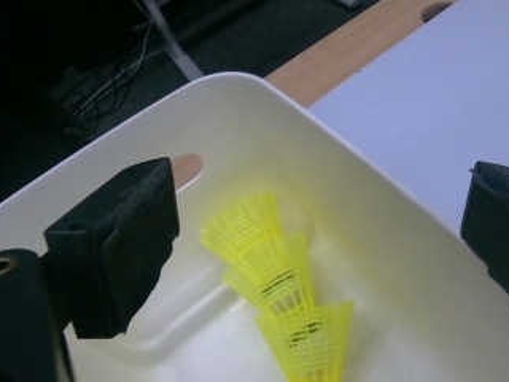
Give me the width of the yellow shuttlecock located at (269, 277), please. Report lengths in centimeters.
6 centimetres

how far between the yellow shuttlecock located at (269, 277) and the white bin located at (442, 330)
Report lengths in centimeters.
11 centimetres

